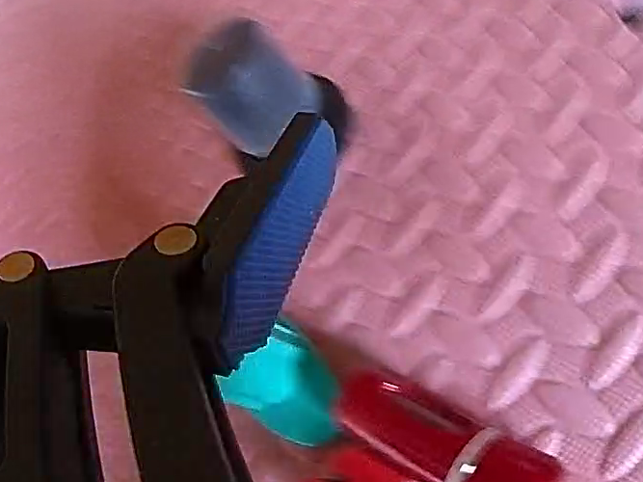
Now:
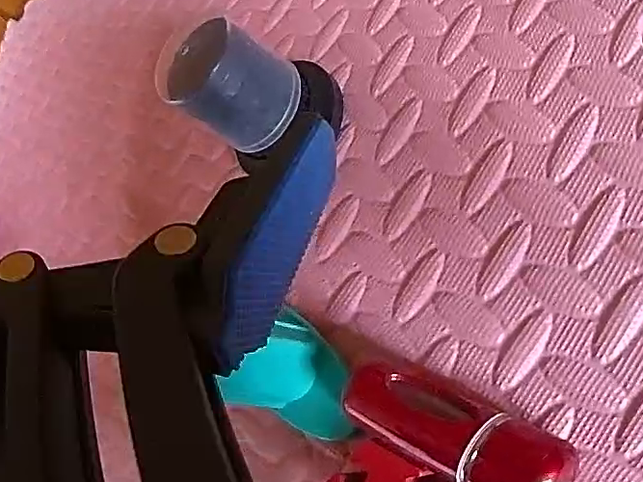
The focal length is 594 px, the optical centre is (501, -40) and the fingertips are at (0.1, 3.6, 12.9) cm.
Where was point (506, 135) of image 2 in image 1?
[517, 170]
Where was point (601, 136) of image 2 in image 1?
[607, 180]
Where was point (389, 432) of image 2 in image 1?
[376, 440]
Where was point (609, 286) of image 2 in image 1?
[605, 318]
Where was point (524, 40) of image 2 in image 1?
[541, 85]
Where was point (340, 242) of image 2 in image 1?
[340, 253]
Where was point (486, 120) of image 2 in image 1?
[499, 156]
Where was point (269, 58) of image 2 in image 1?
[288, 66]
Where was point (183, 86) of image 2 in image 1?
[205, 79]
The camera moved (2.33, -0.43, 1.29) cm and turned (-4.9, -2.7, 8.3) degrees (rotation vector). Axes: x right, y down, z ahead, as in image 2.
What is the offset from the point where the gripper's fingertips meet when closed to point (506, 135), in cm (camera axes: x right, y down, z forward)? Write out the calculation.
Match in image 1: (517, 170)
Lens distortion: small
With the camera's turn undone = (517, 170) rotated by (4.9, 2.7, -8.3) degrees = (570, 109)
Shift in x = 570 − 506 = 64 px
Pixels from centre = 570 − 501 = 69 px
Depth = (focal length × move right − pixels from centre × move ahead) ÷ shift = (594 × 2.33 − 69 × 1.29) ÷ 64 = (1384.02 − 89.01) ÷ 64 = 1295.01 ÷ 64 = 20.2 cm
Right of the camera ≈ 0.2 cm
Down from the camera ≈ 6.2 cm
Offset = (right, down, depth) − fingertips = (0.2, 6.2, 20.2) − (0.1, 3.6, 12.9) = (0.1, 2.6, 7.3) cm
Would closing now pinch that exact spot? no
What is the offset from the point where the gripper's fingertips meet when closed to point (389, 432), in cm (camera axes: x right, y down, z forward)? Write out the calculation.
Match in image 1: (376, 440)
Lens distortion: too large to triangulate
Depth by eye ≈ 12.6 cm
Right of the camera ≈ -3.2 cm
Down from the camera ≈ 13.3 cm
Offset = (right, down, depth) − fingertips = (-3.2, 13.3, 12.6) − (0.1, 3.6, 12.9) = (-3.3, 9.7, -0.3) cm
Would closing now pinch that exact spot? no
